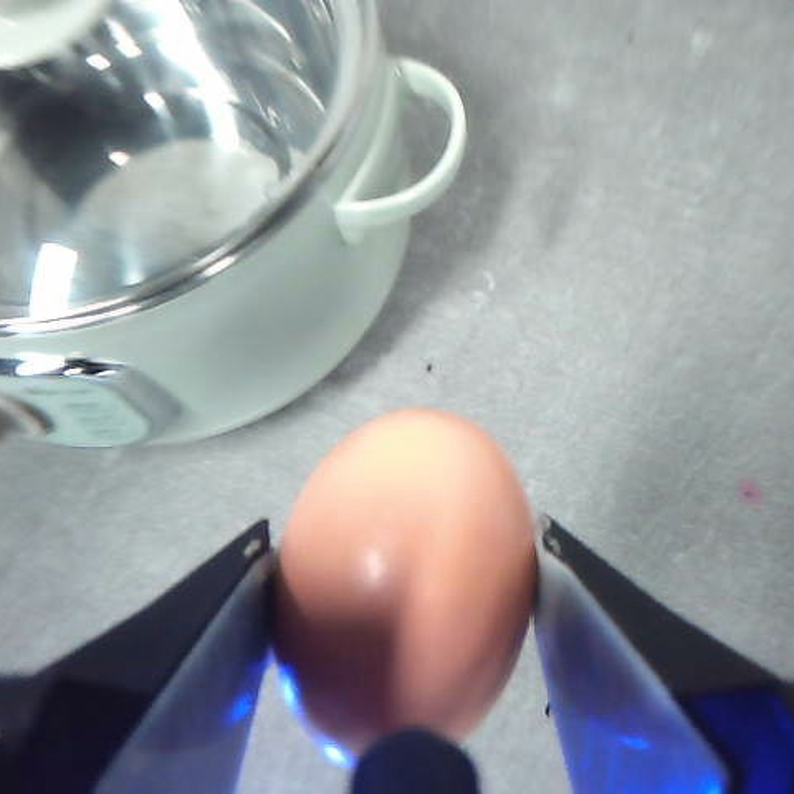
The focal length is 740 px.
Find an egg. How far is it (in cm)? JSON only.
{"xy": [407, 571], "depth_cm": 10.2}
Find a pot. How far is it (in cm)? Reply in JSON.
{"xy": [143, 205], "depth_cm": 39.4}
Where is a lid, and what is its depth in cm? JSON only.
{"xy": [76, 157], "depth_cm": 40.0}
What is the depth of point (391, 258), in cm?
34.1
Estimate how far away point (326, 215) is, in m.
0.271
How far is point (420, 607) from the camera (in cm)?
10.1
